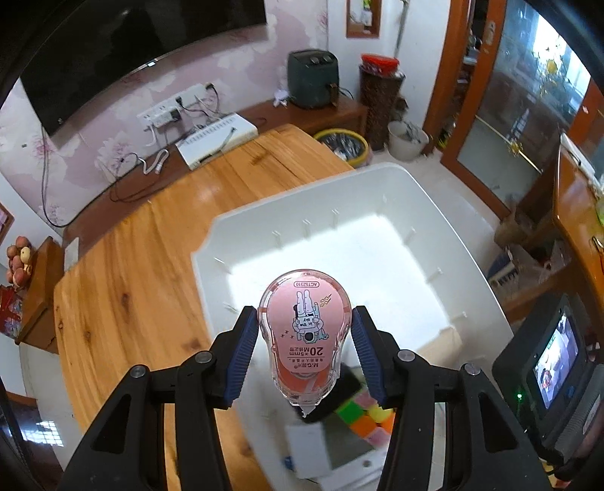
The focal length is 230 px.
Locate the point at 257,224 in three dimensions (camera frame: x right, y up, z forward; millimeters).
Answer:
(-48, 29, 242)

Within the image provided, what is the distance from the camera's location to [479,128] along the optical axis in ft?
3.02

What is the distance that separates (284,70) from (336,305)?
4.368ft

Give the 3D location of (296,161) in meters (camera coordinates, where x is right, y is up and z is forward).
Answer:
(-0.011, 0.156, 0.374)

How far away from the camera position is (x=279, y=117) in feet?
3.18

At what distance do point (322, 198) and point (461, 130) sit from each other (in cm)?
141.6

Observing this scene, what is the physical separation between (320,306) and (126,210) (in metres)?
1.00

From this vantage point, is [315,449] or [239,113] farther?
[239,113]

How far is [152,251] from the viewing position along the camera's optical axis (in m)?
0.31

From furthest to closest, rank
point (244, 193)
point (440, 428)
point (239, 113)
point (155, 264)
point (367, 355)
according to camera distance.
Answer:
point (239, 113)
point (244, 193)
point (155, 264)
point (440, 428)
point (367, 355)

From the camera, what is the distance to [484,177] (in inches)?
42.63

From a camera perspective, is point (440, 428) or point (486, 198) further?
point (486, 198)

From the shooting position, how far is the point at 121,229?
33.4 centimetres

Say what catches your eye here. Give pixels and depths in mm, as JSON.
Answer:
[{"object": "white bin", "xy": [476, 274], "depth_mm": 177}, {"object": "pink correction tape", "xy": [304, 332], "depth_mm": 107}, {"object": "wooden table", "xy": [144, 264], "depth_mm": 296}]

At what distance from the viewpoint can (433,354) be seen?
0.20 m

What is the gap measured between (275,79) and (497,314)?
1.34 m

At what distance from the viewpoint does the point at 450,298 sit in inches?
8.82

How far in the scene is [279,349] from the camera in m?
0.10
